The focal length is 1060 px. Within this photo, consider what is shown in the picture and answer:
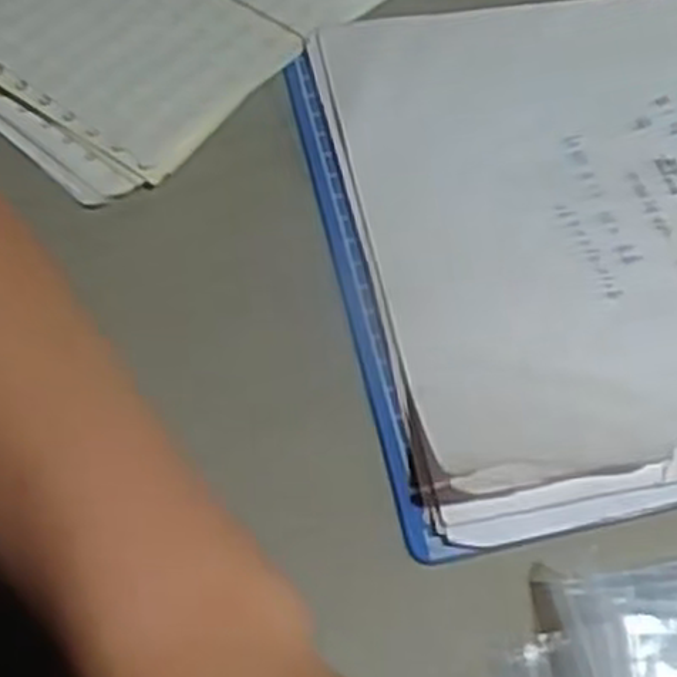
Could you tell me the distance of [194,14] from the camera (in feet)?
1.431

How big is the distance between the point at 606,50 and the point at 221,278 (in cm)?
19.0

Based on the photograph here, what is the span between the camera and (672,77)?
0.419 meters

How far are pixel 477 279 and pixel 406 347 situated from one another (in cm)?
3.9

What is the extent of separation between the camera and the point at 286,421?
35.2 centimetres

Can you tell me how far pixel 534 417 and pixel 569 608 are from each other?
0.059 metres

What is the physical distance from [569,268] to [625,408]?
0.059 meters

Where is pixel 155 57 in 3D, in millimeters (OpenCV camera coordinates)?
(-73, -113, 422)

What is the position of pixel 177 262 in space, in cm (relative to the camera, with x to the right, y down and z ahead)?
(-5.8, -2.7, 38.1)

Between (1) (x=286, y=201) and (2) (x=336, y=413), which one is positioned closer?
(2) (x=336, y=413)

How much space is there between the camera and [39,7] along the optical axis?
44.0 centimetres

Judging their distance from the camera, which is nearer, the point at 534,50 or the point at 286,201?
the point at 286,201

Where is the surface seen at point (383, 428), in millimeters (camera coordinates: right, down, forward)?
(15, 29, 345)

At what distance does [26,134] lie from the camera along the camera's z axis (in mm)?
408

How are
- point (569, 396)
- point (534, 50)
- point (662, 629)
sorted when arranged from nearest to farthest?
point (662, 629)
point (569, 396)
point (534, 50)

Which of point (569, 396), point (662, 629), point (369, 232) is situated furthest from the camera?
point (369, 232)

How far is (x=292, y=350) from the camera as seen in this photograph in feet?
1.192

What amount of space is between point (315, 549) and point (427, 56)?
0.694 ft

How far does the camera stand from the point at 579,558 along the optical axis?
322 millimetres

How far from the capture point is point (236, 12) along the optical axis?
43.7cm

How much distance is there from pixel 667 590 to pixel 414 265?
137 mm

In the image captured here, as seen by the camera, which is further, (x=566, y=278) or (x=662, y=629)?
(x=566, y=278)

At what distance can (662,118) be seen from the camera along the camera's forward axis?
16.14 inches
